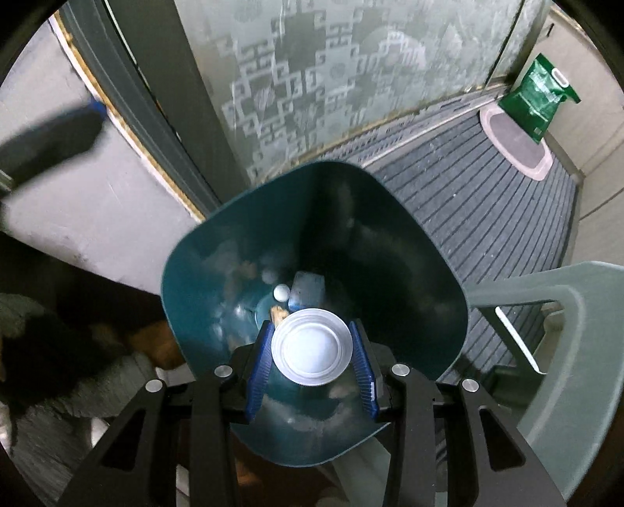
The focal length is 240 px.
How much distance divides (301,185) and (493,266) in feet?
1.749

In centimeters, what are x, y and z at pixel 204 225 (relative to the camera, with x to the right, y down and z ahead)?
(-9.3, -3.3, 19.4)

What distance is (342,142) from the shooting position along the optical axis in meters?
0.399

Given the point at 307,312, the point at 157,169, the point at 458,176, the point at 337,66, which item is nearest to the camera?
the point at 307,312

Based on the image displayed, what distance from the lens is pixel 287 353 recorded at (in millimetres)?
111

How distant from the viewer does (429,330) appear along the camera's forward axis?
22.0 centimetres

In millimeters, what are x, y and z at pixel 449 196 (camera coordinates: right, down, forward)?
(355, -170, 524)

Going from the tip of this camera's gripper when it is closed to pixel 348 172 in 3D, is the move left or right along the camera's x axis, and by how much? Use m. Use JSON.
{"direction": "right", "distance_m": 0.035}

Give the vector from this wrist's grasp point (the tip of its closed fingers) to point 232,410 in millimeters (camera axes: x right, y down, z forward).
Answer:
(-26, 10, -67)

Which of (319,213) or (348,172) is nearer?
(348,172)

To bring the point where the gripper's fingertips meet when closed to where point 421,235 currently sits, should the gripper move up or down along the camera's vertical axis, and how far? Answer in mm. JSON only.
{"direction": "up", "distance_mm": 61}

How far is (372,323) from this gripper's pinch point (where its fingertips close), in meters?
0.301

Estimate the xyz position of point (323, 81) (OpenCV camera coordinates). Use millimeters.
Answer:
(16, -239, 248)

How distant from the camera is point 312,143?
0.358 m

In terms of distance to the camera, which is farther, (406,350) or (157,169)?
(406,350)

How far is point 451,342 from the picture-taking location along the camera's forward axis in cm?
17.7

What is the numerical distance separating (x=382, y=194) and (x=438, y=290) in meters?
0.106

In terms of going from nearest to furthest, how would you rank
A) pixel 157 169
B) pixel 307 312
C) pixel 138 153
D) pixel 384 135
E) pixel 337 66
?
pixel 307 312 < pixel 138 153 < pixel 157 169 < pixel 337 66 < pixel 384 135

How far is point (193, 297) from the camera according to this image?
222 mm

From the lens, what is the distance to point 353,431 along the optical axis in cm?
16.4

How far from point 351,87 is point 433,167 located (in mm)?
376

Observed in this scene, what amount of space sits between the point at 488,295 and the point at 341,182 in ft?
0.675

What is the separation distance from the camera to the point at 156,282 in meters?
0.297

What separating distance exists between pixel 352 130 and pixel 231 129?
243 millimetres

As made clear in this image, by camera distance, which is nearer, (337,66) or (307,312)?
(307,312)

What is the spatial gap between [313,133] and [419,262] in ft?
0.842

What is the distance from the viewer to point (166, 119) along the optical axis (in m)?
0.164
